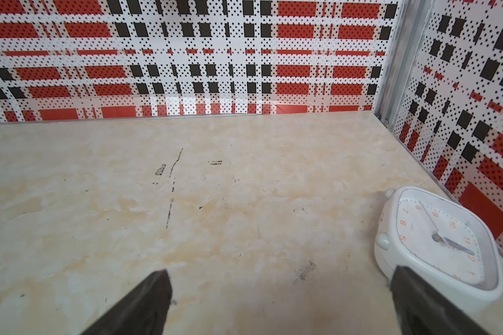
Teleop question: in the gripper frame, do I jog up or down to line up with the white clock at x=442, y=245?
It's down.
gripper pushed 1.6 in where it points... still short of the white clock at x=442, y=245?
Yes.
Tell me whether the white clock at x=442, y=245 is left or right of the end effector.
Right, judging by the image.
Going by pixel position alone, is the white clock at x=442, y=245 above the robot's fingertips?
Yes.
